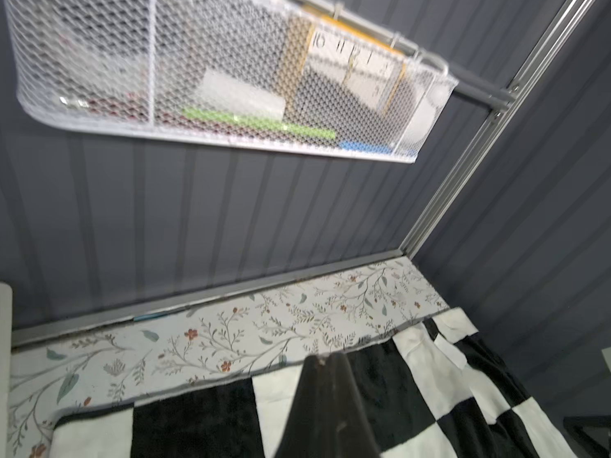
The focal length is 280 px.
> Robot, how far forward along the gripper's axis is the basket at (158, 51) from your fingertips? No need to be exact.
16 cm
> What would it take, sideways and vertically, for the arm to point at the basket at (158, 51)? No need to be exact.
left by 11 cm, up by 9 cm
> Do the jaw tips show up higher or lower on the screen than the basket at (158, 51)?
lower
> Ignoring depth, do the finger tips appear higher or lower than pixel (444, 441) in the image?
higher
